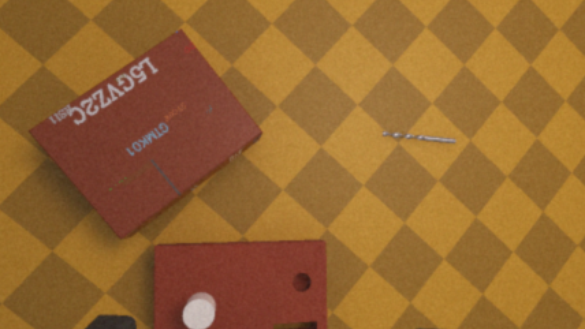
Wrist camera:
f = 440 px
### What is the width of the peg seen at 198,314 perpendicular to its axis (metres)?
0.016

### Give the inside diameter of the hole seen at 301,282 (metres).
0.011

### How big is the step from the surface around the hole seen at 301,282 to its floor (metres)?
0.008

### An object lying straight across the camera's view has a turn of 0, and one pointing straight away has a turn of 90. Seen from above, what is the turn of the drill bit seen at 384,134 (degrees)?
4

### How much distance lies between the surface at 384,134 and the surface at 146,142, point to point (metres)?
0.143

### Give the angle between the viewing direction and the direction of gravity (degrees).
11

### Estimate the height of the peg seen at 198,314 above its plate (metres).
0.019

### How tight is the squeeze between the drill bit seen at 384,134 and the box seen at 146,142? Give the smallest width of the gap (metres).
0.079

